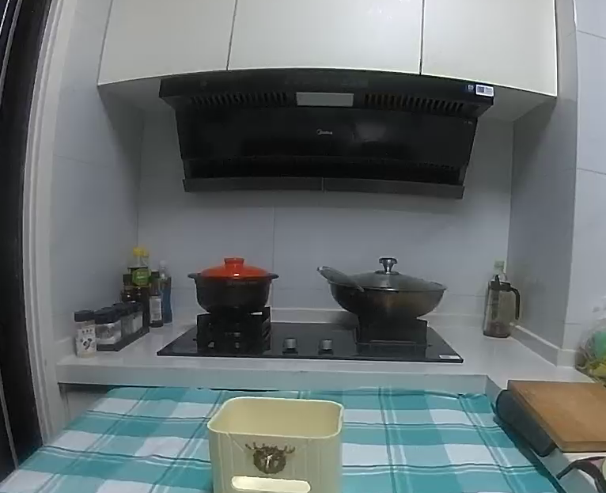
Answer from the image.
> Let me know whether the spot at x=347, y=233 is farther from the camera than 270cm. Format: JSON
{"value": false}
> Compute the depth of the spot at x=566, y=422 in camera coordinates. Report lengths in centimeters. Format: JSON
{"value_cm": 64.7}
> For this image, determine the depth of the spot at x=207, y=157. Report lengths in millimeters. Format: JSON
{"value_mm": 1472}
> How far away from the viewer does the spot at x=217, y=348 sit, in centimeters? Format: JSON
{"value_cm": 120.2}
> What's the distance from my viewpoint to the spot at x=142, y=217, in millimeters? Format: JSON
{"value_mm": 1638}
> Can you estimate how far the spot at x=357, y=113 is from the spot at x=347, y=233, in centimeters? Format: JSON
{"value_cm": 40.9}
